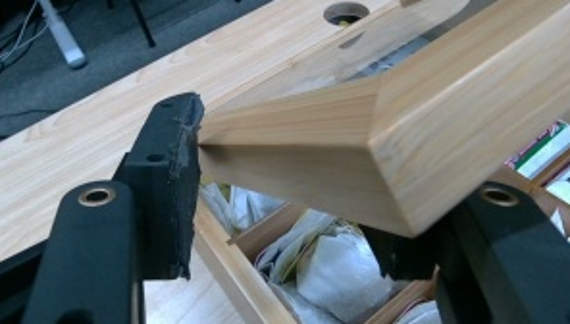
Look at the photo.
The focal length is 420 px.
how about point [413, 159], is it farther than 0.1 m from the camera No
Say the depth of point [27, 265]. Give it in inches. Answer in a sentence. Measured from the camera, point [27, 265] is 2.7 in away.
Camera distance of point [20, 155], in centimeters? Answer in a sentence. From the viewpoint of this photo, point [20, 155] is 36.4 cm away.
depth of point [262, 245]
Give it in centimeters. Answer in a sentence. Point [262, 245] has a depth from the camera of 22.1 cm.
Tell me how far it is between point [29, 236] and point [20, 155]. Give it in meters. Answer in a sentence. The vector from point [29, 236] to point [20, 155] has a length of 0.097 m.
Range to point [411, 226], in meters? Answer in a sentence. The camera is separated from point [411, 226] by 0.067 m.
